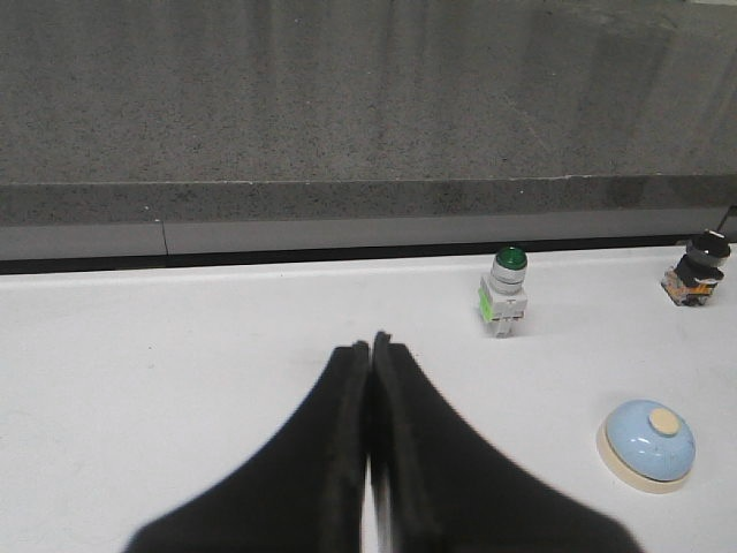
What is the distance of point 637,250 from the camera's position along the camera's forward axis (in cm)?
60.2

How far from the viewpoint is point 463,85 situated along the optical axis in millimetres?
679

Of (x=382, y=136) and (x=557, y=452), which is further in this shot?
(x=382, y=136)

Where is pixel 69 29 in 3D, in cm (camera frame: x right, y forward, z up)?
(-38.5, 73.1, 28.4)

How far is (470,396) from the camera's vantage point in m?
0.44

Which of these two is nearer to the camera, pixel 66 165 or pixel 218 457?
pixel 218 457

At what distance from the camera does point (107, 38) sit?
0.72 meters

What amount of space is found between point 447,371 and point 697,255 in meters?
0.26

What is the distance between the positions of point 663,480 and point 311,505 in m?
0.40

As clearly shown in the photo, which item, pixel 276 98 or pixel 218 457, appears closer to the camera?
pixel 218 457

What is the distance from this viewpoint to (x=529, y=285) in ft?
1.80

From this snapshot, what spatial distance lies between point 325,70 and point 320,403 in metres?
0.64

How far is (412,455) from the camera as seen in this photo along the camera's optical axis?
0.07m

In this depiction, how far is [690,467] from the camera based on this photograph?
1.271ft

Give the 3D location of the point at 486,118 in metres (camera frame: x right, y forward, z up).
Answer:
(0.127, 0.614, 0.144)

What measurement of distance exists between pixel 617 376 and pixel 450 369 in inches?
5.43

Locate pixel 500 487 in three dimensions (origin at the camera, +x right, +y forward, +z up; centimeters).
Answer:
(1.5, 6.7, -2.8)

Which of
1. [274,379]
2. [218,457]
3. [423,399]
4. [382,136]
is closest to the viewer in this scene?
[423,399]

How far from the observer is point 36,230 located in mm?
497

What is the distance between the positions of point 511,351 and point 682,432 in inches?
5.38

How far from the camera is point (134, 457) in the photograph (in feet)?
1.25

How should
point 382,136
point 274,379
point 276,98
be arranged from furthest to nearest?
point 276,98 > point 382,136 > point 274,379

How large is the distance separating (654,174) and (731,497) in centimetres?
28.7
